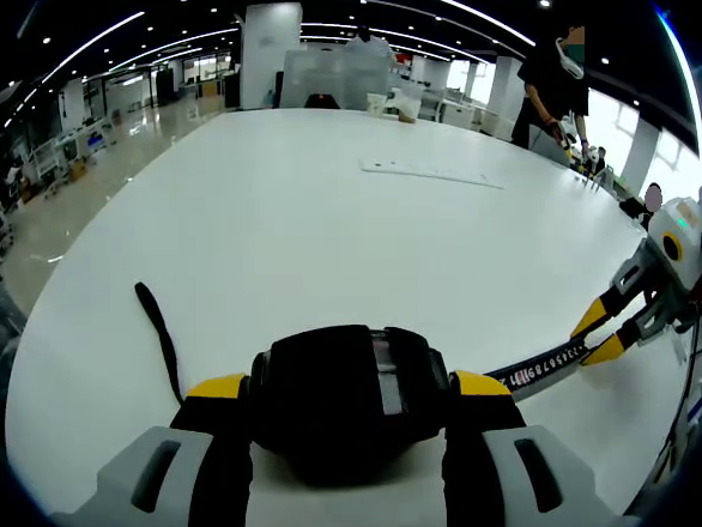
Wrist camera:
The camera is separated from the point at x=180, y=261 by 20.7 centimetres.
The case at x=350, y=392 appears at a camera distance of 7.0 centimetres.
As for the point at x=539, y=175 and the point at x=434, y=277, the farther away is the point at x=539, y=175.
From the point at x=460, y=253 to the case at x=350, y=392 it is 22.8 centimetres.
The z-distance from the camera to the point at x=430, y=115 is 288.1 centimetres.
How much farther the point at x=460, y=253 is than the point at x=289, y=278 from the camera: 4.9 centimetres.
